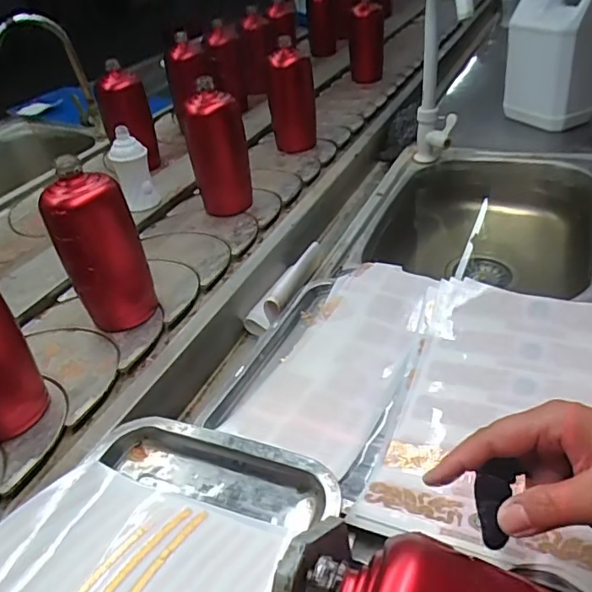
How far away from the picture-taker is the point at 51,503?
1.236 feet

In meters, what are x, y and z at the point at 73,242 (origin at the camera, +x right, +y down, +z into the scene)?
(-0.226, -0.054, 0.539)

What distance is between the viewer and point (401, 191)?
90.0 cm

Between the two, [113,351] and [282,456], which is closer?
[282,456]

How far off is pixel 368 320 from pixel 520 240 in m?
0.427

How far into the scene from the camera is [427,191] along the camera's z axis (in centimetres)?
92.4

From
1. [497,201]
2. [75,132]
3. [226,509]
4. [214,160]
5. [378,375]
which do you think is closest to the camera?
[226,509]

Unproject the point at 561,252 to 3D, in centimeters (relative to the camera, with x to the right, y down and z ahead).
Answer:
(41.9, -6.9, 83.7)

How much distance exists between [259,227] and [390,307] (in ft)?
0.819

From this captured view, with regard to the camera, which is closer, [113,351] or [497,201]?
[113,351]

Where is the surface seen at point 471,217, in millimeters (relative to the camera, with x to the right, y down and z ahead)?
(303, -135, 913)

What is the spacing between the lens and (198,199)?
2.782 feet

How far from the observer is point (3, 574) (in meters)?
0.340

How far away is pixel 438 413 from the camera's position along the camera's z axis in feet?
1.547

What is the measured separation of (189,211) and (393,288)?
0.379m

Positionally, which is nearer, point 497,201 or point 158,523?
point 158,523

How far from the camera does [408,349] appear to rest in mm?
548

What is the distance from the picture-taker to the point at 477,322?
555mm

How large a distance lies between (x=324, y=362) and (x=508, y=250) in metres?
0.498

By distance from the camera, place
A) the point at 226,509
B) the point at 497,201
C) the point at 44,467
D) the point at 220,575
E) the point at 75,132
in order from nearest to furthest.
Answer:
the point at 220,575, the point at 226,509, the point at 44,467, the point at 497,201, the point at 75,132

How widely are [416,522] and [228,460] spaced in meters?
0.143

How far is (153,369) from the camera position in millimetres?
526

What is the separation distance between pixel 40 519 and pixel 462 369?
37.7 cm
